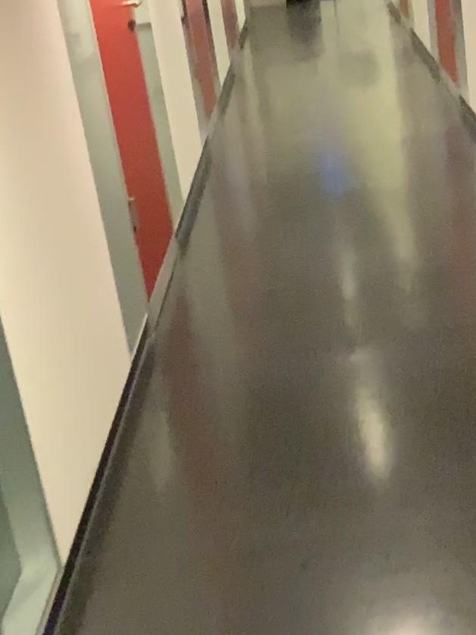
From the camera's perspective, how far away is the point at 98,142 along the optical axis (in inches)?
148

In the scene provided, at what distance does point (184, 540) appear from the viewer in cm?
288

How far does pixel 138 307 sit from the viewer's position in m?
4.37

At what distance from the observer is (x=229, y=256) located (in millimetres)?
5002

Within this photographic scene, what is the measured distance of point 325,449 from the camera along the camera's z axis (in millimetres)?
3237
